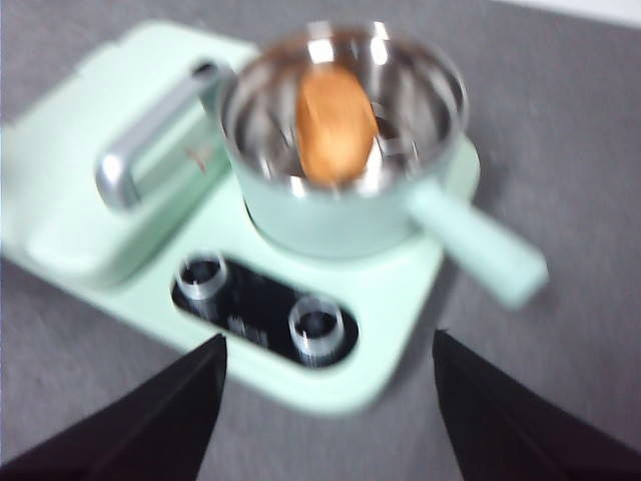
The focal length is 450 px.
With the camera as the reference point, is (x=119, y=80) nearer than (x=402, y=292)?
No

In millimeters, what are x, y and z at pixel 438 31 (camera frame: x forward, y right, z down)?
(561, 136, -257)

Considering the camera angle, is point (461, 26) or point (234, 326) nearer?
point (234, 326)

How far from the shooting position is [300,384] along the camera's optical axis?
0.27 meters

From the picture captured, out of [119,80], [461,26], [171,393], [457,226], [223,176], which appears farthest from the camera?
[461,26]

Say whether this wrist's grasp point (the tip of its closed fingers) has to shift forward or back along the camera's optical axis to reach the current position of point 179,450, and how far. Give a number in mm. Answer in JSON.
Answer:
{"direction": "back", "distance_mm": 30}

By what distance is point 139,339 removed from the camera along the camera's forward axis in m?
0.35

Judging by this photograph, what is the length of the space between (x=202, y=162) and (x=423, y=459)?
259mm

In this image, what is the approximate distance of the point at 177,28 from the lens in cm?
44.3

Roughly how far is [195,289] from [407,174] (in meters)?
0.15

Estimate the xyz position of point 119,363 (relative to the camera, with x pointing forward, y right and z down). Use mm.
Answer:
(344, -158, 94)

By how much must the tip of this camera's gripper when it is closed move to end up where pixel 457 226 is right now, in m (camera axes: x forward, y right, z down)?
(0.132, 0.072, -0.037)

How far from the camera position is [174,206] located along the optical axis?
0.33 meters

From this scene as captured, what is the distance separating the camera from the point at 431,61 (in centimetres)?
29.9

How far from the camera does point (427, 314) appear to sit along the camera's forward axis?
355 mm

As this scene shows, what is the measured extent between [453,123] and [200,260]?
18.4 cm

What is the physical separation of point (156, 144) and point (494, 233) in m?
0.24

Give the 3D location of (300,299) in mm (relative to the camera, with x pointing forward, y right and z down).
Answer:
(303, -19, 40)

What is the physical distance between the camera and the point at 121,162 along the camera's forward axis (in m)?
0.29

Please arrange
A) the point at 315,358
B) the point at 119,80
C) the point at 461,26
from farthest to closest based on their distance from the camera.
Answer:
the point at 461,26
the point at 119,80
the point at 315,358

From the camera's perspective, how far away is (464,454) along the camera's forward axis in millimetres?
101

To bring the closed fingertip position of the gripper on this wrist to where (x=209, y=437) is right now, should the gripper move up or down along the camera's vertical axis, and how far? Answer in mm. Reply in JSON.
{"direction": "down", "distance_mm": 18}

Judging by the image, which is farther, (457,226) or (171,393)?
(457,226)

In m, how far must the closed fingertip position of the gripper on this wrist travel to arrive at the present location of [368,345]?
0.17

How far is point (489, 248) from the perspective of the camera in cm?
24.4

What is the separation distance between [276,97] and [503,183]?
0.23 metres

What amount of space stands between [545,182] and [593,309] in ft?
0.42
